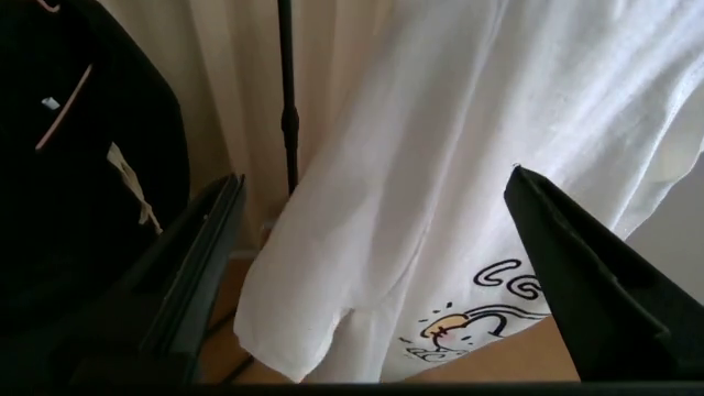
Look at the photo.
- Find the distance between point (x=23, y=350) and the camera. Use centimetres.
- About 35.4 centimetres.
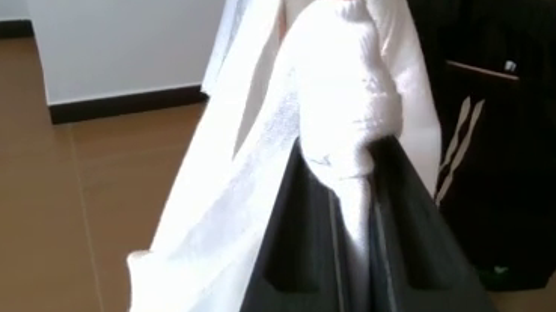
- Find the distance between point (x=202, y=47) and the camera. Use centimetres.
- About 199.6 centimetres.
